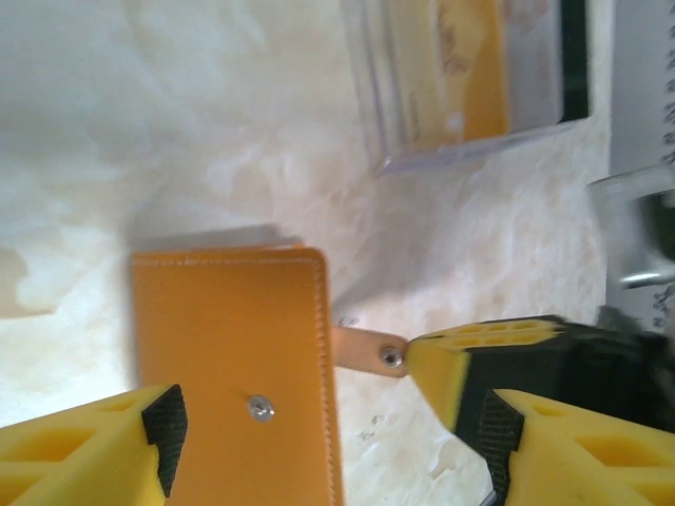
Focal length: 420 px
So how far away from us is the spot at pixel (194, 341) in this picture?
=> 14.0 centimetres.
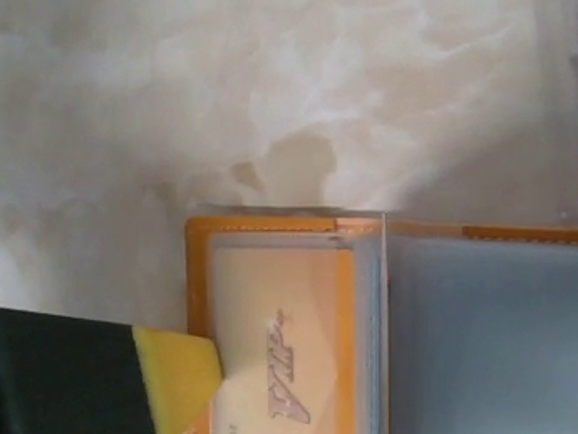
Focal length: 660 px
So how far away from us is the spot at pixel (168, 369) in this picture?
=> 18.9 centimetres.
